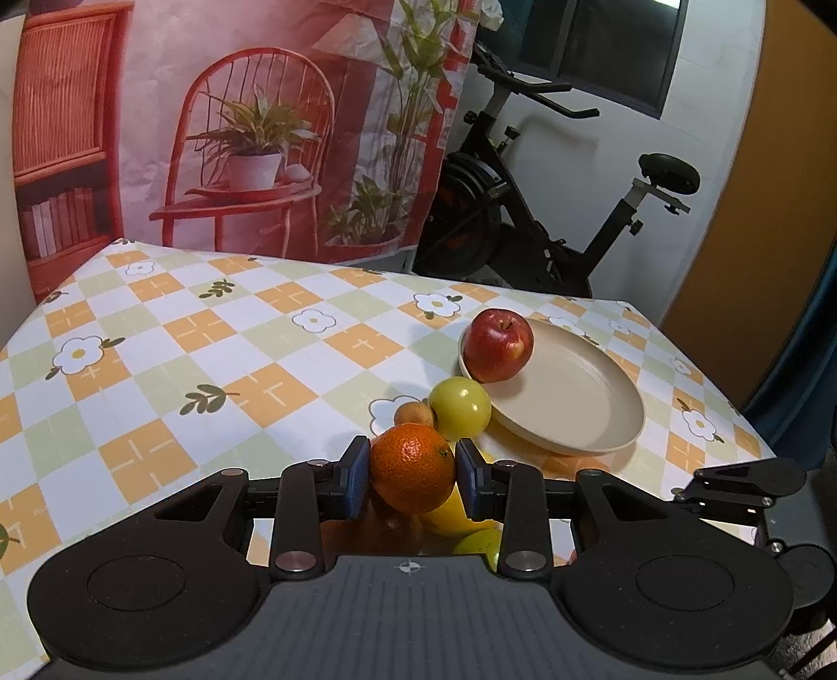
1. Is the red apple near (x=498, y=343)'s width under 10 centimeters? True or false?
true
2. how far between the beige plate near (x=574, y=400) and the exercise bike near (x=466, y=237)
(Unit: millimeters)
about 1134 millimeters
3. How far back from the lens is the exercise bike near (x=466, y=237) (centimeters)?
about 138.4 centimeters
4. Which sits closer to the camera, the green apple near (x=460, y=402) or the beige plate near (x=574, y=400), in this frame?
the green apple
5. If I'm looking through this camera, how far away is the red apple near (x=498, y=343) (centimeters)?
about 31.4 centimeters
